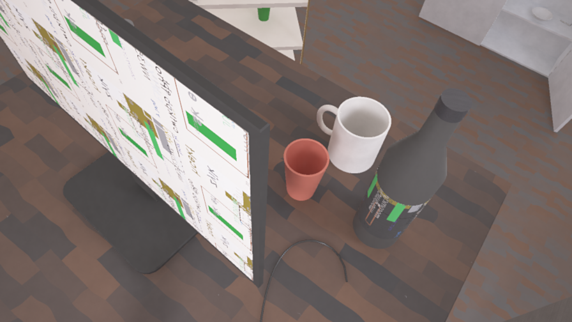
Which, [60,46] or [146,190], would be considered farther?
[146,190]

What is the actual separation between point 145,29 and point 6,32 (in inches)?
14.44

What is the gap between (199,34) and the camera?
848 millimetres

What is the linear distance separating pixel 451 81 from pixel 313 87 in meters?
1.390

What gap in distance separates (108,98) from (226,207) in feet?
0.524

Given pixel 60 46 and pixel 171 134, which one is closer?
pixel 171 134

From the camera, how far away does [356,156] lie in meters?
0.634

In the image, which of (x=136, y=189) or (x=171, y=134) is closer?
(x=171, y=134)

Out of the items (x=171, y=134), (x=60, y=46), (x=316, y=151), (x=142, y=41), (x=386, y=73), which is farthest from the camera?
(x=386, y=73)

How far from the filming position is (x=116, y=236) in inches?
22.75

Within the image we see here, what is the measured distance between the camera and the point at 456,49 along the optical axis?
205.3 cm

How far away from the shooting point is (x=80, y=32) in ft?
0.994

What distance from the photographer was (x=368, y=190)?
1.772ft

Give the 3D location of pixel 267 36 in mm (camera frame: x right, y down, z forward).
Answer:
(-81, -540, 1675)

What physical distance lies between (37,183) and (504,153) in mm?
1730

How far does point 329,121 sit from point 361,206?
217mm

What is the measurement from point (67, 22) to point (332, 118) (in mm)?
507

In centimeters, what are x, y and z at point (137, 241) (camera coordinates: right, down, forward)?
(-22.0, 12.0, 57.5)

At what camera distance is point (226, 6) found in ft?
4.754

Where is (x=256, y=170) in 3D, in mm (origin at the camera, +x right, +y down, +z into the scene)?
(-19, 6, 245)

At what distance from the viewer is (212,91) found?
8.72 inches

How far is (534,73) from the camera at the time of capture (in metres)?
1.989

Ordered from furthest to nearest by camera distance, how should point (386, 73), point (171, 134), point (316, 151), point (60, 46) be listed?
point (386, 73) → point (316, 151) → point (60, 46) → point (171, 134)
